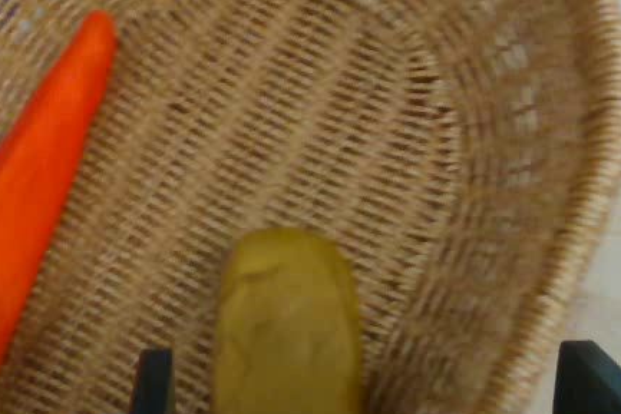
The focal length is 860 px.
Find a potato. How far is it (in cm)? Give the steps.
Pixel: (286, 396)
Edge pixels: (214, 368), (360, 368)
Span in the image = 360 - 214 = 146 px
Actual span ~ 4.5 cm
Distance = focal length * actual span / span in the image = 860 * 4.5 / 146 = 26.5 cm
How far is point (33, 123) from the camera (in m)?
0.33
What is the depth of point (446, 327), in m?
0.30
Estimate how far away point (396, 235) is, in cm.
32.7
